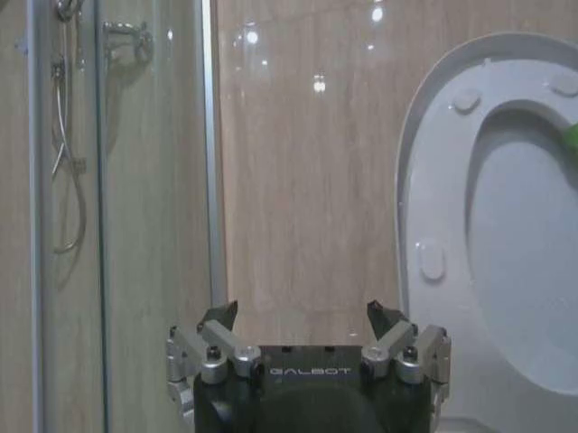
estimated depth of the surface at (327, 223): 76.8 centimetres.
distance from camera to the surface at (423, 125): 44.5 centimetres.
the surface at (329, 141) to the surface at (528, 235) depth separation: 35.5 centimetres.
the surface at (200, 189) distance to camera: 75.5 centimetres.
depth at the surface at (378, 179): 74.8 centimetres.
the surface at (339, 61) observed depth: 78.6 centimetres.
